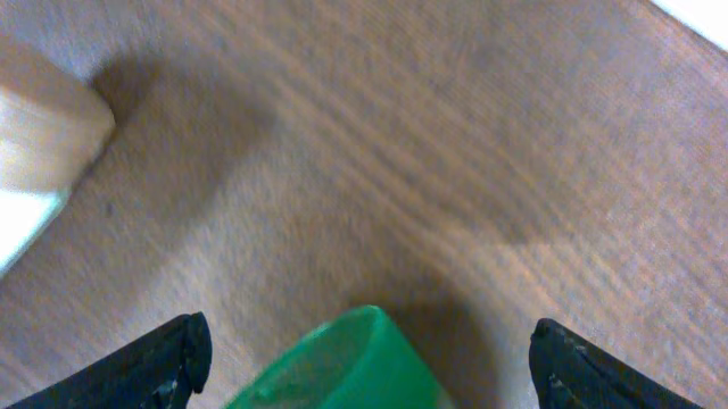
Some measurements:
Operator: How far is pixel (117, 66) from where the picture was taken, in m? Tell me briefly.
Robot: 0.131 m or so.
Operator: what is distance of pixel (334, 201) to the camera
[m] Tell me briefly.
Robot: About 0.128 m.
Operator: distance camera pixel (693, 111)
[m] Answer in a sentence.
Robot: It's about 0.123 m away.
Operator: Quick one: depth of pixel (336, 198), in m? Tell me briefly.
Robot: 0.128 m.
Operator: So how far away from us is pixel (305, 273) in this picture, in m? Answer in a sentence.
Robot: Pixel (305, 273) sits about 0.129 m away.
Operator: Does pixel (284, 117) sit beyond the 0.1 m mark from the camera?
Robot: yep
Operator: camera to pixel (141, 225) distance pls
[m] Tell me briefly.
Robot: Looks like 0.131 m.
